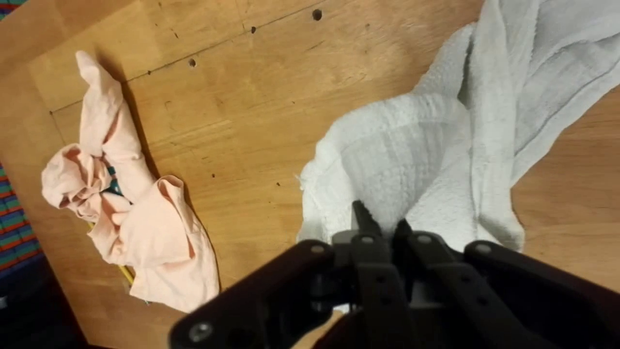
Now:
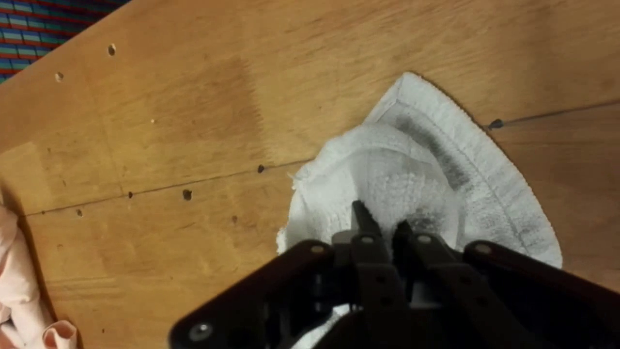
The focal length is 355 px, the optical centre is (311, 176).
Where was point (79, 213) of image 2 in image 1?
[192, 63]
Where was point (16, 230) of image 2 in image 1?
[122, 93]
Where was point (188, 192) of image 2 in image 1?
[318, 11]
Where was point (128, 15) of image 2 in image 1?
out of view
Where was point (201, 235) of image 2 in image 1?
[329, 52]
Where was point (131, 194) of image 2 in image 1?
[253, 28]
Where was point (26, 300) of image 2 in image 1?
[136, 157]
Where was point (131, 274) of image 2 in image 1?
[249, 110]
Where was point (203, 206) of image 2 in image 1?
[334, 22]
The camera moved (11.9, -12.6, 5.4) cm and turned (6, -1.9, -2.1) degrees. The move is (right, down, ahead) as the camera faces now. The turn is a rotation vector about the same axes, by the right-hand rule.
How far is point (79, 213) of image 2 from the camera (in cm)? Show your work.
Same point in image 1: (192, 63)
Lens distortion: small
Without the rotation = (192, 63) rotated by (-6, 1.9, 2.1) degrees = (211, 100)
Shift in x = 211 - 79 = 132 px
Pixels from centre = 211 - 311 = -100 px
Depth = (focal length * move right - pixels from centre * move ahead) / shift = (355 * 11.9 - (-100) * 5.4) / 132 = (4224.5 - (-540)) / 132 = 4764.5 / 132 = 36.1 cm
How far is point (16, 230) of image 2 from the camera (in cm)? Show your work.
Same point in image 1: (122, 93)
Lens distortion: small
Without the rotation = (122, 93) rotated by (-6, 1.9, 2.1) degrees = (143, 126)
Shift in x = 143 - 16 = 127 px
Pixels from centre = 143 - 311 = -168 px
Depth = (focal length * move right - pixels from centre * move ahead) / shift = (355 * 11.9 - (-168) * 5.4) / 127 = (4224.5 - (-907.2)) / 127 = 5131.7 / 127 = 40.4 cm
